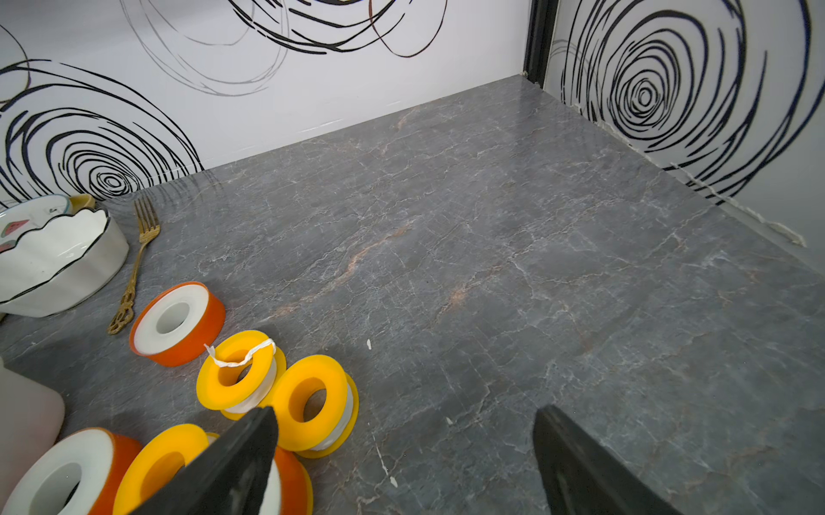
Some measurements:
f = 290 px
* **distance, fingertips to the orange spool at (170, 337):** 25.8 centimetres
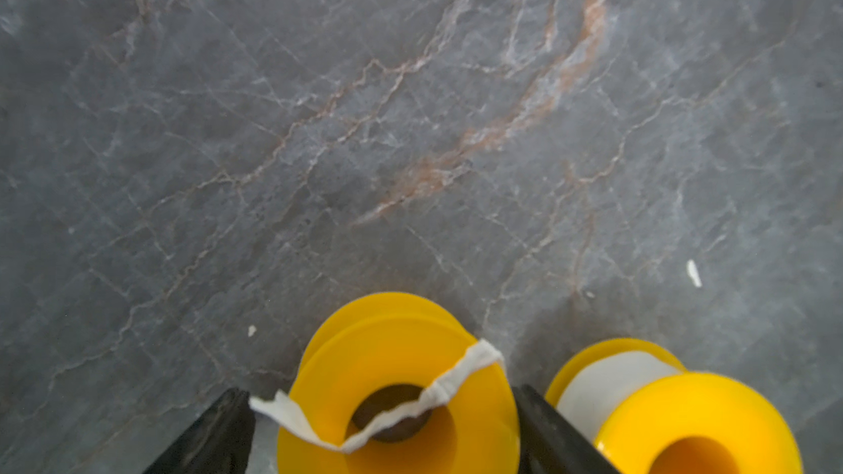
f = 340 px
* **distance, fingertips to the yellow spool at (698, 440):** 8.8 centimetres
